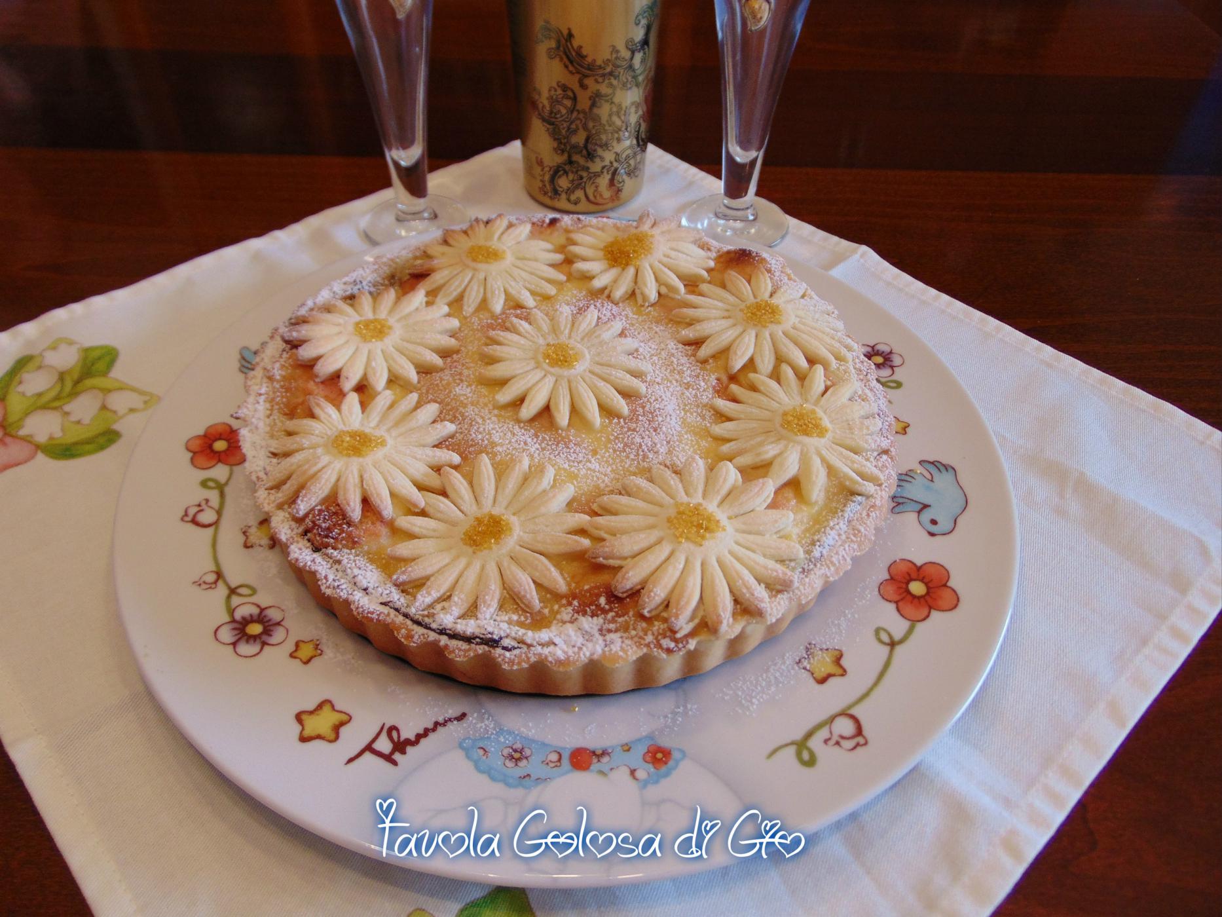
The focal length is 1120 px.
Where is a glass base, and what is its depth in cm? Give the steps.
Pixel: (738, 228)
Opposite edges: (684, 215), (788, 229)
Size in pixels = √((788 − 684)² + (229 − 215)²) = 105 px
Real size ≈ 5.9 cm
Distance = focal length × real size / size in pixels = 1120 × 5.9 / 105 = 62.9 cm
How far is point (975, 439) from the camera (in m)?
0.463
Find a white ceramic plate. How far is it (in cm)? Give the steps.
Pixel: (561, 740)
Opposite edges: (139, 660), (995, 648)
Size in pixels = √((995 − 139)² + (660 − 648)²) = 856 px
Real size ≈ 29.3 cm
Distance = focal length × real size / size in pixels = 1120 × 29.3 / 856 = 38.3 cm
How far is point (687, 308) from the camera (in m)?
0.492
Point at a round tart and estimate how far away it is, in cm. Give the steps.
Pixel: (570, 452)
Opposite edges: (242, 443), (892, 452)
Size in pixels = √((892 − 242)² + (452 − 443)²) = 650 px
Real size ≈ 24.7 cm
Distance = focal length × real size / size in pixels = 1120 × 24.7 / 650 = 42.6 cm
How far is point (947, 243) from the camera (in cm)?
62.7
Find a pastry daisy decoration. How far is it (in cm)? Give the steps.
Pixel: (694, 544)
Opposite edges: (587, 527), (799, 559)
Size in pixels = √((799 − 587)² + (559 − 527)²) = 214 px
Real size ≈ 7.5 cm
Distance = focal length × real size / size in pixels = 1120 × 7.5 / 214 = 39.3 cm
